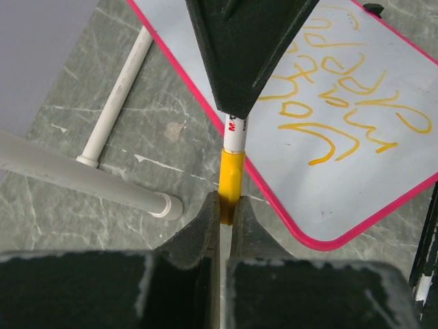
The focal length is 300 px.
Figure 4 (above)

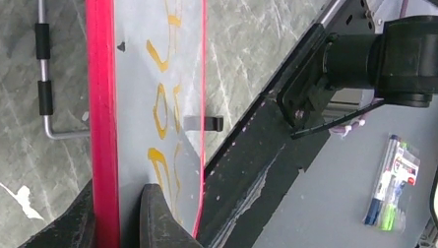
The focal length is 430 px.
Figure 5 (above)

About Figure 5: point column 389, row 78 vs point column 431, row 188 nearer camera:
Point column 389, row 78
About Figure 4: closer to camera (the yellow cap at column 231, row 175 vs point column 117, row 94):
The yellow cap at column 231, row 175
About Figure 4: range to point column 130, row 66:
54.4 centimeters
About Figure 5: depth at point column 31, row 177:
30.7 centimeters
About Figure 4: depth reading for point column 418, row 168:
23.8 centimeters
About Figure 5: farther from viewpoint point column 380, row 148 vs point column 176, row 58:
Point column 380, row 148
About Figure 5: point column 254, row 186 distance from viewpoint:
48.9 centimeters
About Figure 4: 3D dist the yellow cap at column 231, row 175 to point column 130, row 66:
47.7 centimeters
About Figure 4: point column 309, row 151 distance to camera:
23.9 centimeters
